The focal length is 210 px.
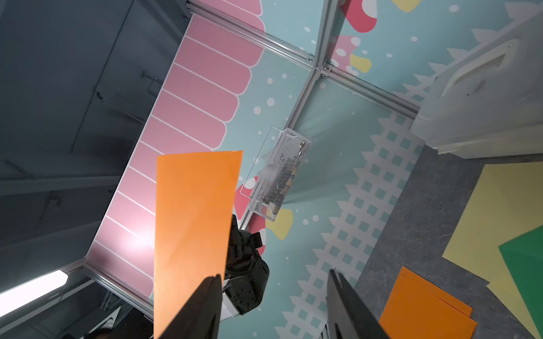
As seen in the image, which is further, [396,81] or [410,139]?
[410,139]

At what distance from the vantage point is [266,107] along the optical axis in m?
0.772

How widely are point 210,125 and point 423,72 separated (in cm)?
67.5

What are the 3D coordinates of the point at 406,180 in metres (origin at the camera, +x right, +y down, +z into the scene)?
(0.462, 0.036, 0.721)

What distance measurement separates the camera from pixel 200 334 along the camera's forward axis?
66 millimetres

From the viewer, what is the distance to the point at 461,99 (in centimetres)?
35.8

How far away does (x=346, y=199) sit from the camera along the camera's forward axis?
2.420 feet

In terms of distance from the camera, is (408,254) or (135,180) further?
(135,180)

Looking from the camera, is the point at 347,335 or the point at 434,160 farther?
the point at 434,160

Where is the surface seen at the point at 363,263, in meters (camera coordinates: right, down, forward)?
(0.320, 0.304, 0.729)

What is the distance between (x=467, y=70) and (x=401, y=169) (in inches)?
15.23

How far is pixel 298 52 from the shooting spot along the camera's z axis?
2.402 ft

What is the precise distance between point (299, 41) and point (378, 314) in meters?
0.759

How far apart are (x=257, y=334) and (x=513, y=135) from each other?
86.5 cm

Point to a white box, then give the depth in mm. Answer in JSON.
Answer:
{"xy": [502, 96], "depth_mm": 280}

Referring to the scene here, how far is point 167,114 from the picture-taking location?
2.668 ft

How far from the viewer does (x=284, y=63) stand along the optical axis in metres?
0.764

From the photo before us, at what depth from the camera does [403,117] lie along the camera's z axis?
72.1 cm
